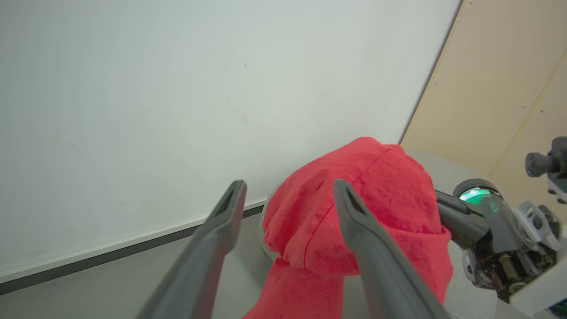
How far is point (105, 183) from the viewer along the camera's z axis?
52.1 cm

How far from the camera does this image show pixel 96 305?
1.753ft

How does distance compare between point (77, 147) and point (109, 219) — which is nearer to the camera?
point (77, 147)

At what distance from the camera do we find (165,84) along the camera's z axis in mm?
517

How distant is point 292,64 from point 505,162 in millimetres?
1177

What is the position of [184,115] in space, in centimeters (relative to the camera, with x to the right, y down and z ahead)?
(-26.8, -14.5, 57.6)

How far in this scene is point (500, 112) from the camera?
102.8 centimetres

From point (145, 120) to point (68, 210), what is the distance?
0.282 m

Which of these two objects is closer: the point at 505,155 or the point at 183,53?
the point at 183,53

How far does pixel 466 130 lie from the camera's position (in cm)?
115.3

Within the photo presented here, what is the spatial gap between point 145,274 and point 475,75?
1682 mm

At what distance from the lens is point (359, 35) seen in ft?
2.820

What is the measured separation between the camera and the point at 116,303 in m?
0.552

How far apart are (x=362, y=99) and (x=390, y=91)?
0.262 metres

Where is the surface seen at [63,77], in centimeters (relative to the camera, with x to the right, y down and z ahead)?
(-43.1, -17.8, 39.4)

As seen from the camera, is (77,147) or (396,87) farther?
(396,87)

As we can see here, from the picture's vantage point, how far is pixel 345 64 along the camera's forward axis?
0.885m
